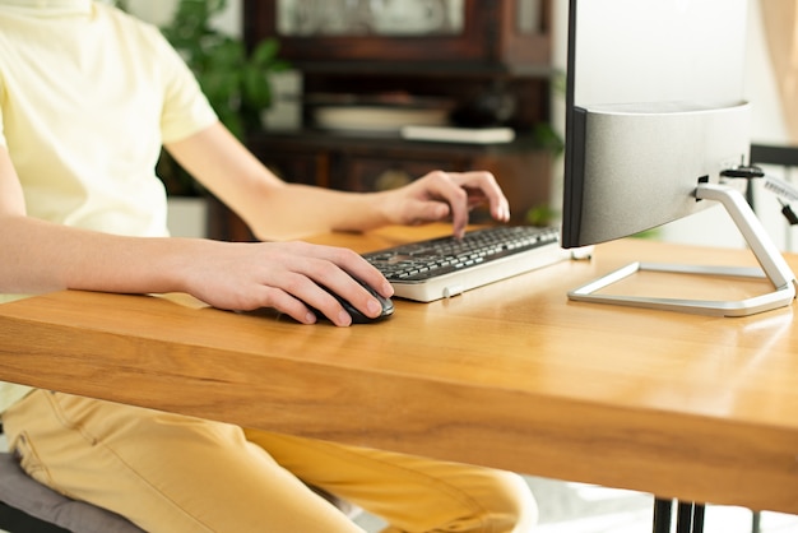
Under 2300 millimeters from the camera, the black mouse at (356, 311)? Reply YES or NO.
YES
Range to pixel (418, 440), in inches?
51.1 inches
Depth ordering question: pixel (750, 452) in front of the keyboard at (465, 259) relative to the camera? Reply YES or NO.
YES
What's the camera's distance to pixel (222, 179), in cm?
209.9 centimeters
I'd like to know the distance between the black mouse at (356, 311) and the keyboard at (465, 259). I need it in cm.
22.0 centimeters
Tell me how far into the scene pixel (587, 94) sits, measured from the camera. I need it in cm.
147.0 centimeters
